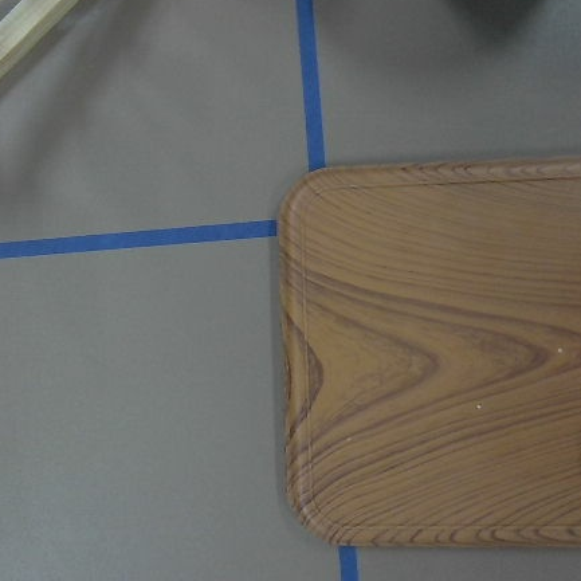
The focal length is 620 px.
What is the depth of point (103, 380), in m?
0.377
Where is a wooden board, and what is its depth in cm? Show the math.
Location: (463, 299)
Opposite edges: (461, 164), (461, 544)
Span in the image = 544 - 164 = 380 px
Real span: about 21.0 cm
Distance = focal length * real span / span in the image = 620 * 21.0 / 380 = 34.3 cm
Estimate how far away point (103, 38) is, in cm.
39.0
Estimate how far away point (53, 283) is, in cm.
38.3
